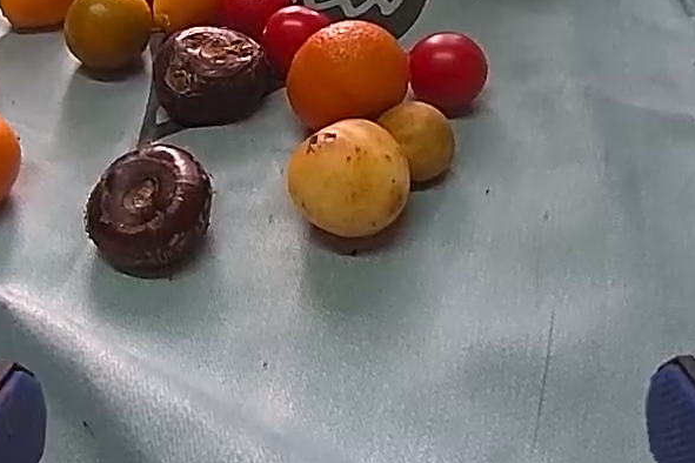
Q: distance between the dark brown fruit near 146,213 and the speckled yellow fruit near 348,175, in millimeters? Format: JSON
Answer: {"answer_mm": 64}
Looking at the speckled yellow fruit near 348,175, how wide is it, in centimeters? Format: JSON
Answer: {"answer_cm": 3.6}
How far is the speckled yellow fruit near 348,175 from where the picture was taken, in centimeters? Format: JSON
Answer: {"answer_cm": 21.8}
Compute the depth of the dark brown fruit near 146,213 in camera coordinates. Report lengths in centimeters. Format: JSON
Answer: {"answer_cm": 21.9}
